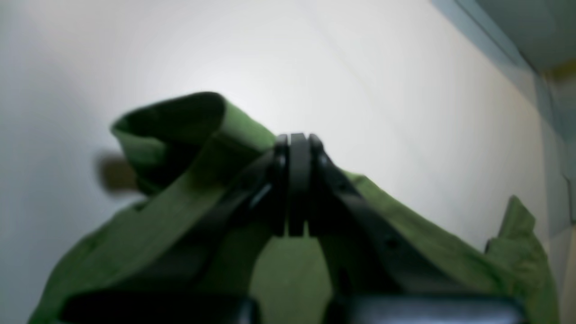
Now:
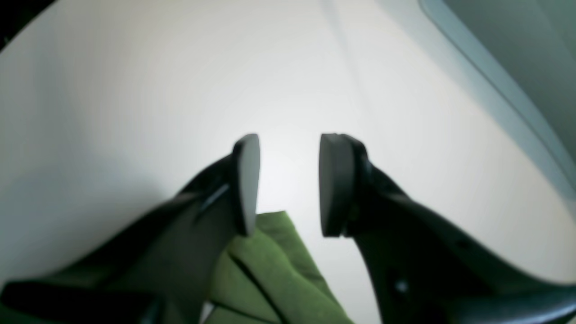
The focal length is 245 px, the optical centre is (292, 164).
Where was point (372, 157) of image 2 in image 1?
[292, 10]
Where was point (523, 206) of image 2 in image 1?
[454, 70]
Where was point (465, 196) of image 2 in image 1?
[396, 56]
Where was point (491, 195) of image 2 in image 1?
[422, 57]
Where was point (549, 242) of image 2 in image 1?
[480, 103]
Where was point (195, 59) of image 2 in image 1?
out of view
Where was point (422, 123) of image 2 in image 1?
out of view
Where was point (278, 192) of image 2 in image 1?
[183, 36]
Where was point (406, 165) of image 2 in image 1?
[331, 22]
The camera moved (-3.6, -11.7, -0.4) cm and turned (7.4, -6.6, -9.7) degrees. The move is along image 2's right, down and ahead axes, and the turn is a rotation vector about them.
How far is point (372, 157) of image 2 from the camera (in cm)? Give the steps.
Same point in image 1: (292, 10)
Lens distortion: small
With the camera's turn undone = (292, 10) rotated by (-7.4, 6.6, 9.7) degrees = (341, 54)
Parallax in y = 54 - 157 = -103 px
Pixels from centre = 54 - 164 = -110 px
Depth = (focal length · move down - pixels from centre · move ahead) / parallax = (245 · (-11.7) - (-110) · (-0.4)) / (-103) = (-2866.5 - 44) / (-103) = -2910.5 / (-103) = 28.3 cm
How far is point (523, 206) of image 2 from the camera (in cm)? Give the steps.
Same point in image 1: (454, 70)
Lens distortion: small
With the camera's turn undone = (454, 70) rotated by (-7.4, 6.6, 9.7) degrees = (503, 130)
Parallax in y = 130 - 206 = -76 px
Pixels from centre = 130 - 164 = -34 px
Depth = (focal length · move down - pixels from centre · move ahead) / parallax = (245 · (-11.7) - (-34) · (-0.4)) / (-76) = (-2866.5 - 13.6) / (-76) = -2880.1 / (-76) = 37.9 cm
